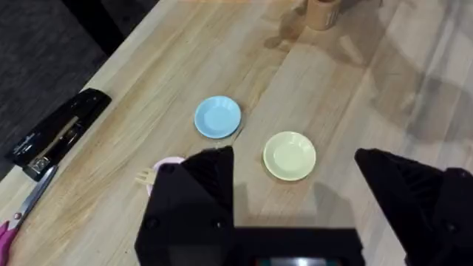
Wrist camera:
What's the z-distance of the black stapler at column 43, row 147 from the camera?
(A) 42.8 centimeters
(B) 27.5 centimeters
(A) 42.8 centimeters

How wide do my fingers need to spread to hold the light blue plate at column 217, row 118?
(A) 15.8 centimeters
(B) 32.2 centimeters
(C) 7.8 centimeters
(C) 7.8 centimeters

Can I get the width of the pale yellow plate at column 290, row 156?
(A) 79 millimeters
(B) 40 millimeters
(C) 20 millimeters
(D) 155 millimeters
(A) 79 millimeters

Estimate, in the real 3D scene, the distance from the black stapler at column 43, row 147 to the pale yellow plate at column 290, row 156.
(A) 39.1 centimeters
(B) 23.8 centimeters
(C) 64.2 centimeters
(A) 39.1 centimeters

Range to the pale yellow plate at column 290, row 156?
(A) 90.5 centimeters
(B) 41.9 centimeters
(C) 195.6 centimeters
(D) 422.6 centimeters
(B) 41.9 centimeters

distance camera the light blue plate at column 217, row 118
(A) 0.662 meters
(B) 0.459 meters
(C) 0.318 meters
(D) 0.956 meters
(B) 0.459 meters

